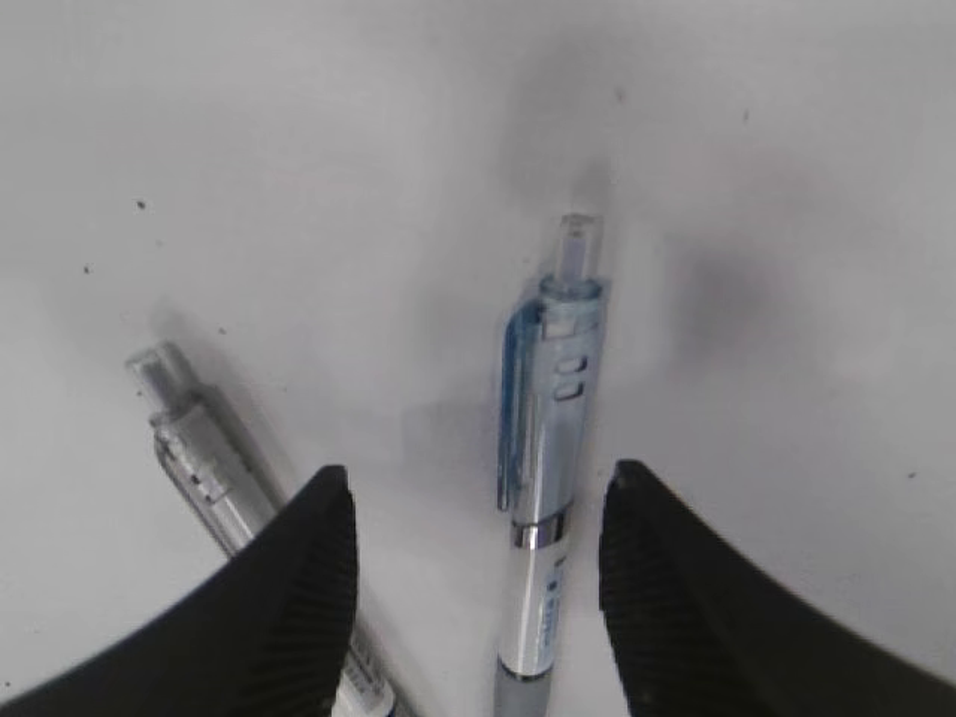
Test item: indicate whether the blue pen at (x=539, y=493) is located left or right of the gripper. right
